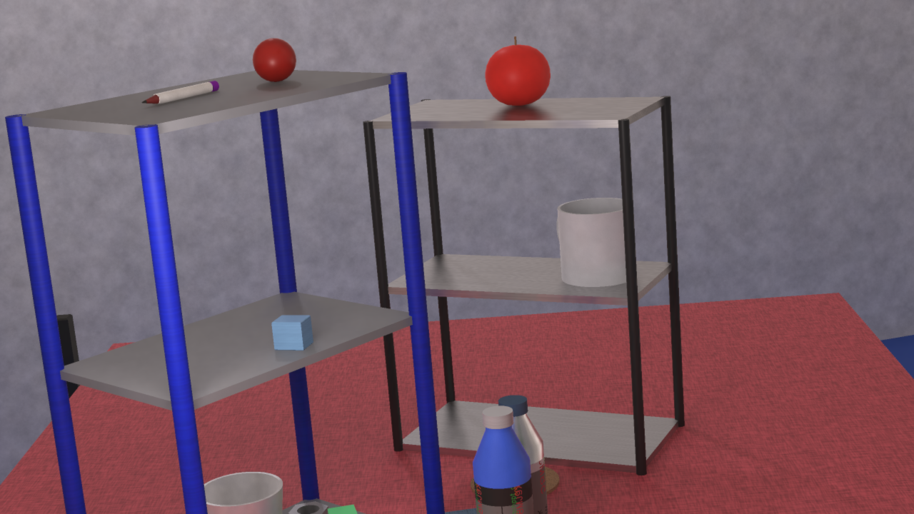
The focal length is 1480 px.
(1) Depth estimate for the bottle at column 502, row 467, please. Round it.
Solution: The camera is 5 ft from the bottle at column 502, row 467.
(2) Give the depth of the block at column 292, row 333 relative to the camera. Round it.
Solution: Looks like 5 ft.
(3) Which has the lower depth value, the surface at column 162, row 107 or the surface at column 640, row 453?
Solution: the surface at column 162, row 107
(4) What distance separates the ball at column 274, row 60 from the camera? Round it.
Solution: It's 5 ft away.
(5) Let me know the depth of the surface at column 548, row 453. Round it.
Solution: Its depth is about 6 ft.
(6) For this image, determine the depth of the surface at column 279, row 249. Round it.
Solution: Somewhere near 5 ft.
